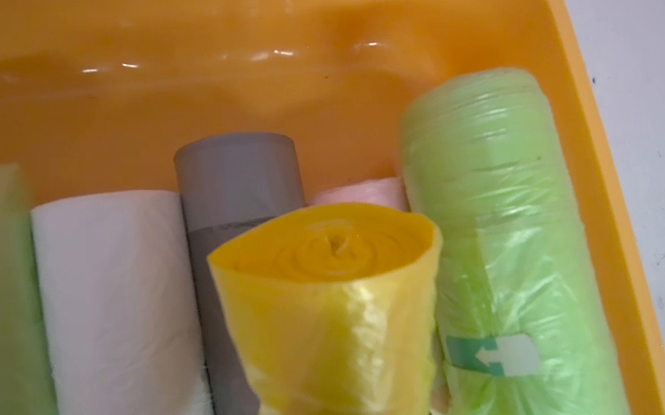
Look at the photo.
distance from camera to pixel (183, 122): 16.7 centimeters
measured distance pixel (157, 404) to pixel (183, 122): 10.5 centimeters
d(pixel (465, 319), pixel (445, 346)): 1.4 centimeters
